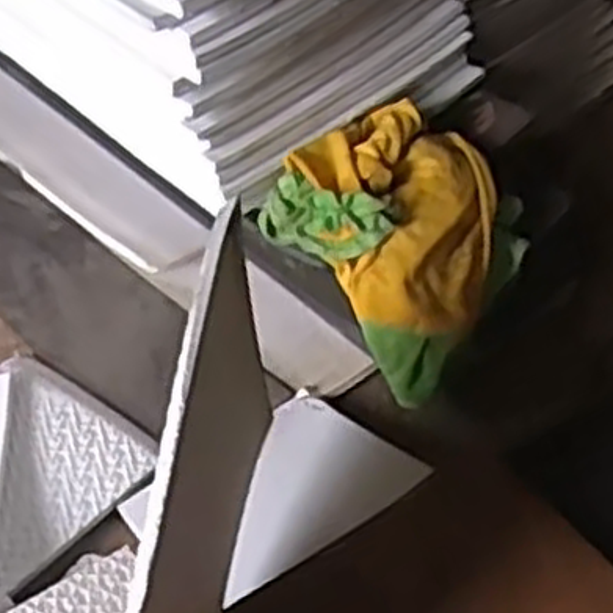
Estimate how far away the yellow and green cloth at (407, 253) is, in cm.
92.1
